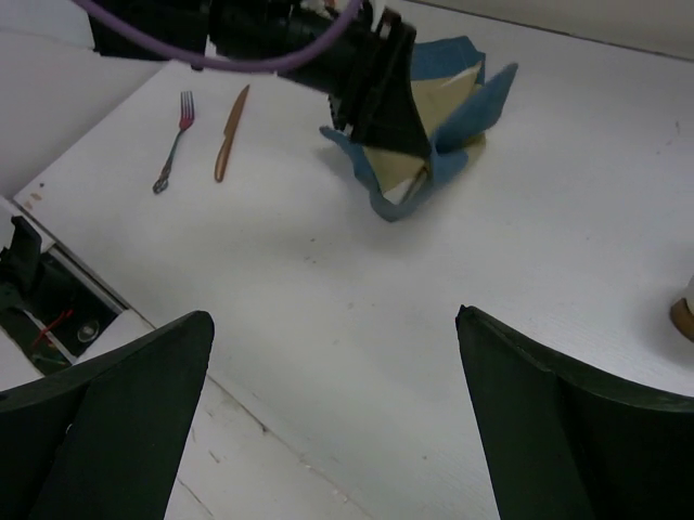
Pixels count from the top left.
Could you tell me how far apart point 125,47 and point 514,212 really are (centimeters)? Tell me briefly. approx 42.4 centimetres
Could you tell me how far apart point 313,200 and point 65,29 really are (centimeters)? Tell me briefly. approx 34.2 centimetres
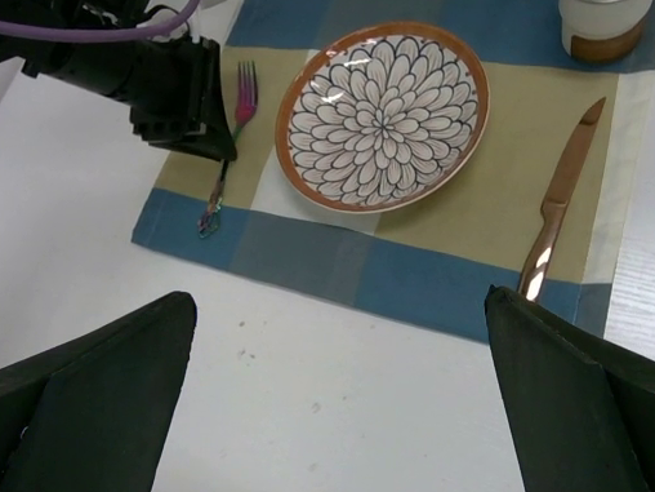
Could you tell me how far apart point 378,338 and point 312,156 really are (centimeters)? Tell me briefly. approx 18.8 centimetres
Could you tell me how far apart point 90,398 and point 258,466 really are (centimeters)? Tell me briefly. approx 37.4 centimetres
